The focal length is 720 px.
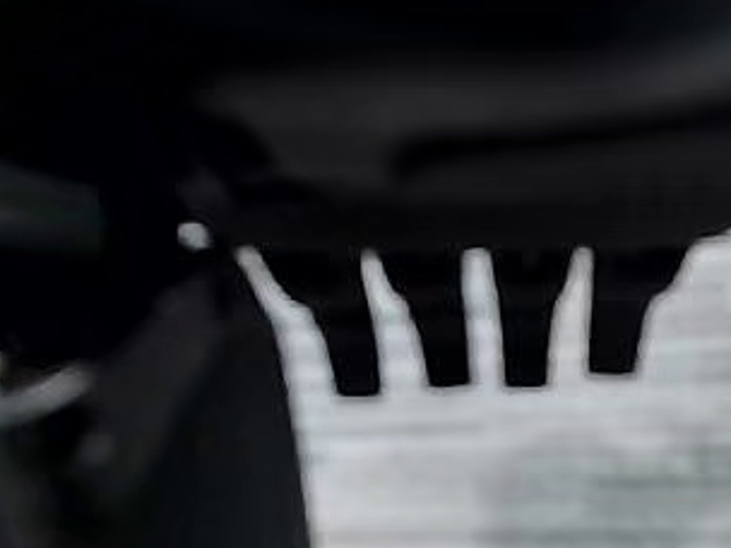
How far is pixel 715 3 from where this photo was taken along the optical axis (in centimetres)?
5.0

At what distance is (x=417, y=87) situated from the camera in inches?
2.25

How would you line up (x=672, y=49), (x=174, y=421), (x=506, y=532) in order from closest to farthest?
1. (x=672, y=49)
2. (x=174, y=421)
3. (x=506, y=532)

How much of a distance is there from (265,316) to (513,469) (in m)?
0.529

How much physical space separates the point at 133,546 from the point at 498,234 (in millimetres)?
48

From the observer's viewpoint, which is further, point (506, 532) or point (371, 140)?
point (506, 532)

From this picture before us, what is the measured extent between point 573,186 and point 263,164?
0.088 feet

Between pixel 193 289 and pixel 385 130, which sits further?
pixel 193 289

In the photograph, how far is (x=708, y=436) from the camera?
20.56 inches

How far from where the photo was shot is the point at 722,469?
0.506m

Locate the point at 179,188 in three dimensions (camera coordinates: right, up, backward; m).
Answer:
(-0.016, 0.007, -0.070)

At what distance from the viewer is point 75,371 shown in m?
0.075

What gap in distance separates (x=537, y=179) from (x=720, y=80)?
0.017 m

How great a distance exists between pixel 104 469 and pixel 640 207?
5.6 centimetres

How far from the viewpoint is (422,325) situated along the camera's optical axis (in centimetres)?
12.8

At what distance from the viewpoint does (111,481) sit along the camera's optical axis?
7.2 centimetres

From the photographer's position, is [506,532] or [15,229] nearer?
[15,229]

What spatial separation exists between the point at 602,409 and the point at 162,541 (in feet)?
1.784

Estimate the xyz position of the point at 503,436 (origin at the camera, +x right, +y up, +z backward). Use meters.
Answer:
(0.116, -0.138, -0.595)

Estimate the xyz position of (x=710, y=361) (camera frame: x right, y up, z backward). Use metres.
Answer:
(0.282, -0.069, -0.548)

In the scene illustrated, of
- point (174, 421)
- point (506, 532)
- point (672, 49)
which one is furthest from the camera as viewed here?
point (506, 532)

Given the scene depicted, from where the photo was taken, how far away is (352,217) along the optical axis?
7.1 cm

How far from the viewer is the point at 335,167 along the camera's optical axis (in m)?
0.065
